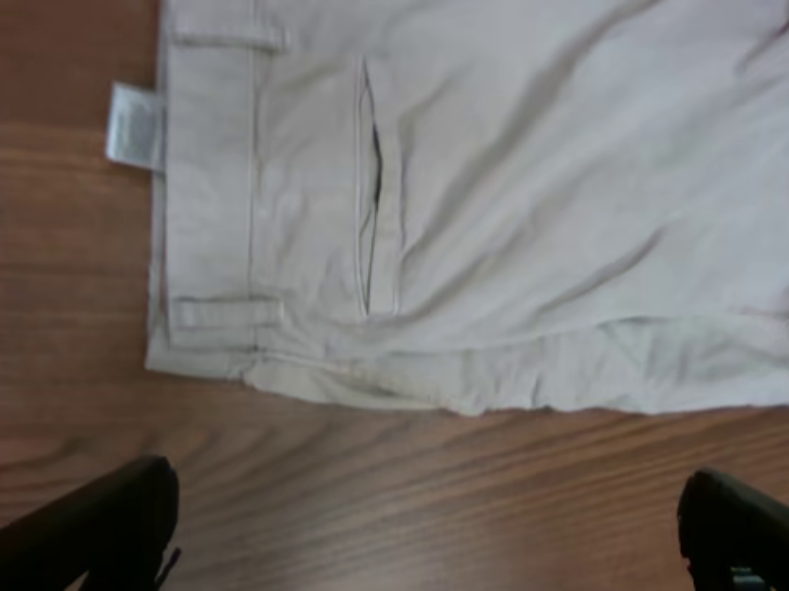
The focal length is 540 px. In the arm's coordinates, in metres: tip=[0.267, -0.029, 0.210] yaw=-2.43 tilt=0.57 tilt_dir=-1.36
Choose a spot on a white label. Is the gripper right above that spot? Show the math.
White label: at (133, 122)
Spot straight below the gripper: (321, 371)
Error right in the picture ≈ -0.094 m
Error up in the picture ≈ 0.125 m
Picture right, in the arm's axes = (cos(yaw), sin(yaw)) = (cos(-2.43), sin(-2.43)) = (-0.757, -0.653)
Picture up, in the arm's axes = (-sin(yaw), cos(yaw)) = (0.653, -0.757)
Move = error right × picture right + error up × picture up = -0.094 × (-0.757, -0.653) + 0.125 × (0.653, -0.757) = (0.153, -0.033) m
Target = tip + move = (0.267, -0.029) + (0.153, -0.033) = (0.420, -0.062) m
Length of the move = √(0.153² + (-0.033)²) = 0.157 m
Lined up (within 0.02 m)? 0.157 ≥ 0.02, so no
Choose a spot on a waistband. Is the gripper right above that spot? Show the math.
Waistband: at (209, 181)
Spot straight below the gripper: (321, 371)
Error right in the picture ≈ -0.056 m
Error up in the picture ≈ 0.093 m
Picture right, in the arm's axes = (cos(yaw), sin(yaw)) = (cos(-2.43), sin(-2.43)) = (-0.757, -0.653)
Picture up, in the arm's axes = (-sin(yaw), cos(yaw)) = (0.653, -0.757)
Move = error right × picture right + error up × picture up = -0.056 × (-0.757, -0.653) + 0.093 × (0.653, -0.757) = (0.103, -0.034) m
Target = tip + move = (0.267, -0.029) + (0.103, -0.034) = (0.370, -0.063) m
Length of the move = √(0.103² + (-0.034)²) = 0.108 m
Lined up (within 0.02 m)? 0.108 ≥ 0.02, so no
